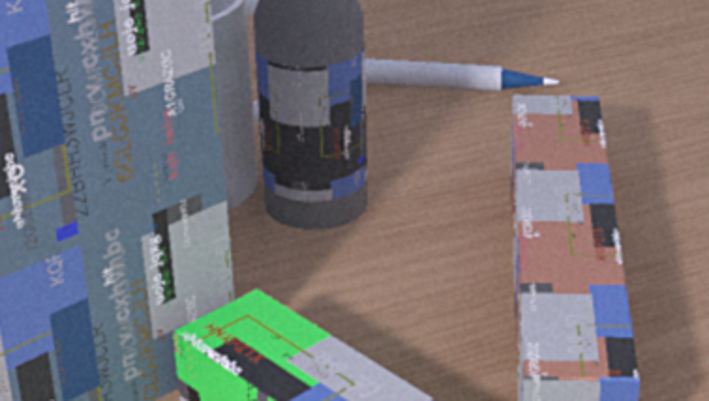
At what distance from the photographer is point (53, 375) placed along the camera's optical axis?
546 millimetres

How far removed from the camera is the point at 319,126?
0.664 metres

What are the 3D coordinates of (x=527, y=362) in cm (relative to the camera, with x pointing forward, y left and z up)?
(53.6, -6.2, -5.8)

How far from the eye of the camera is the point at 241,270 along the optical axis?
0.663 metres

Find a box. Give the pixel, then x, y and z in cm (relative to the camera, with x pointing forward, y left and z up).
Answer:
(569, 287), at (57.6, -8.2, -3.3)

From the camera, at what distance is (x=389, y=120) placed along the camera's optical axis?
78.0 centimetres

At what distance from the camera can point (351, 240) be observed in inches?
26.84

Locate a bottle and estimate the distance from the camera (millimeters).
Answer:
(310,77), 651 millimeters

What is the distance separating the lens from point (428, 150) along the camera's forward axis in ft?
2.467

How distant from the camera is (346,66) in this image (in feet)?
2.150

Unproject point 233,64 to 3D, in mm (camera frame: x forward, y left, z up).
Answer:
(678, 53, 60)

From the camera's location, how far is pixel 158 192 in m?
0.547
